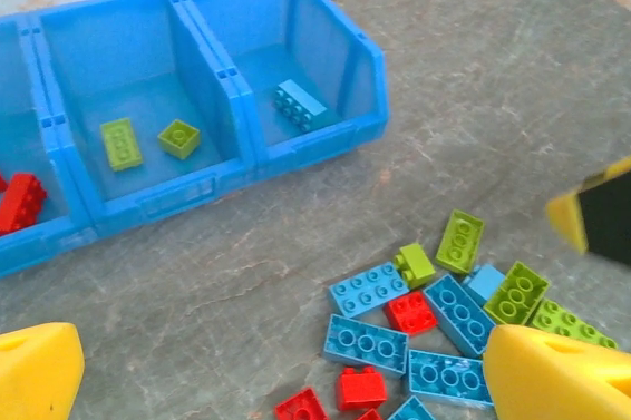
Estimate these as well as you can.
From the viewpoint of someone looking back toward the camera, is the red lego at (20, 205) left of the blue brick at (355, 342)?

no

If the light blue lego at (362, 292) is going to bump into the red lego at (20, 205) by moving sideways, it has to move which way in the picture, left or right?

left

